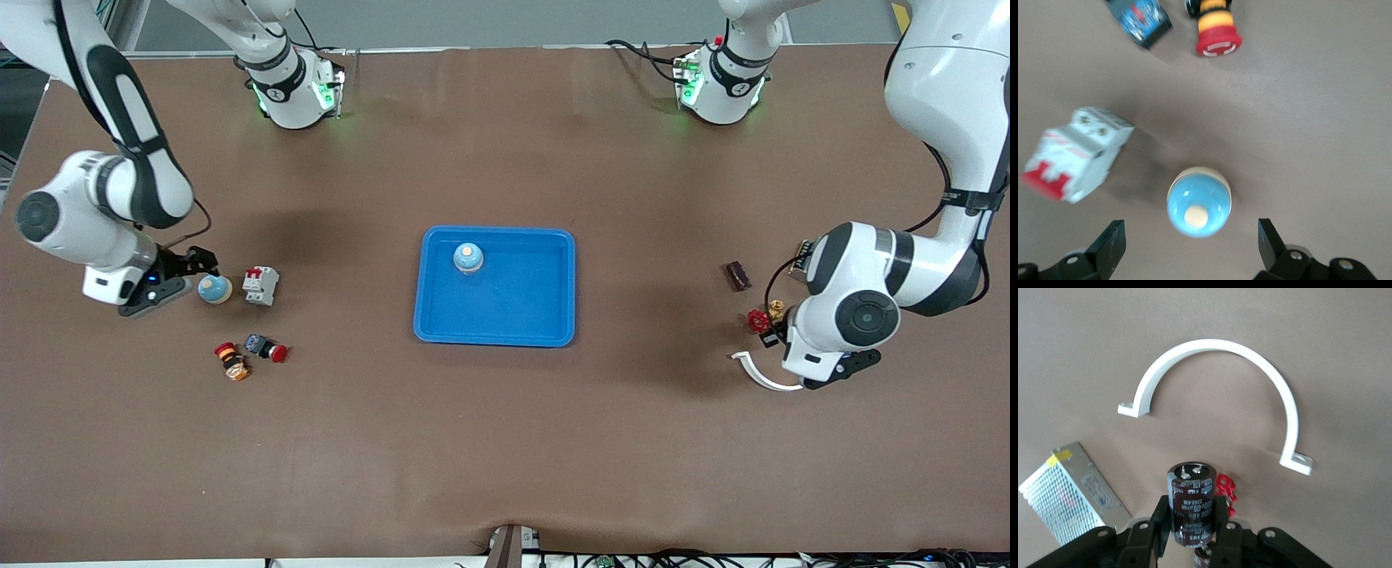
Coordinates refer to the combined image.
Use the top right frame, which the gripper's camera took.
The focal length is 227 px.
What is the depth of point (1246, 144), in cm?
21.9
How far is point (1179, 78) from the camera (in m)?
0.212
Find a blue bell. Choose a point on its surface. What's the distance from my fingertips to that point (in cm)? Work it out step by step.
Where the fingertips would meet: at (1191, 222), depth ≈ 16.4 cm
Blue bell: at (1198, 202), depth ≈ 19.3 cm
Forward = object depth − fingertip depth = 19.3 − 16.4 = 2.9 cm
Right of the fingertips ≈ 0.4 cm
Down from the fingertips ≈ -0.7 cm
Straight-line distance = √(forward² + right² + down²) = √(2.9² + 0.4² + (-0.7)²) = 3.0 cm
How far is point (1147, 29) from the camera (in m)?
0.180
